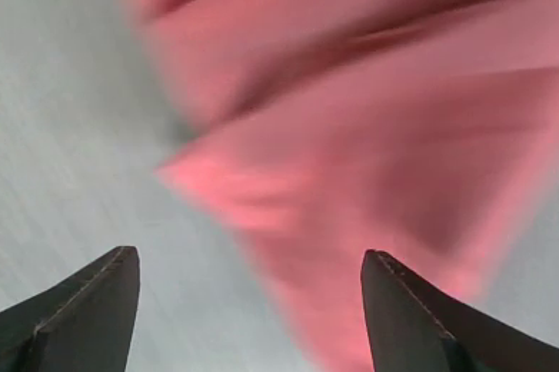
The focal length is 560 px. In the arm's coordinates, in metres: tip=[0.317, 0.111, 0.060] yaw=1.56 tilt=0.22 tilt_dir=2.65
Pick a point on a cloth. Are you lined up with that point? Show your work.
Cloth: at (391, 30)
Spot straight below the gripper: (235, 157)
Gap right in the picture ≈ 0.046 m
Gap up in the picture ≈ 0.042 m
Picture right, in the arm's axes = (cos(yaw), sin(yaw)) = (cos(1.56), sin(1.56)) = (0.011, 1.000)
Picture up, in the arm's axes = (-sin(yaw), cos(yaw)) = (-1.000, 0.011)
Move = gap right × picture right + gap up × picture up = 0.046 × (0.011, 1.000) + 0.042 × (-1.000, 0.011) = (-0.041, 0.046) m
Goal = tip + move = (0.317, 0.111) + (-0.041, 0.046) = (0.276, 0.157) m
Length of the move = √((-0.041)² + 0.046²) = 0.062 m
Lined up (within 0.02 m)? 0.062 ≥ 0.02, so no
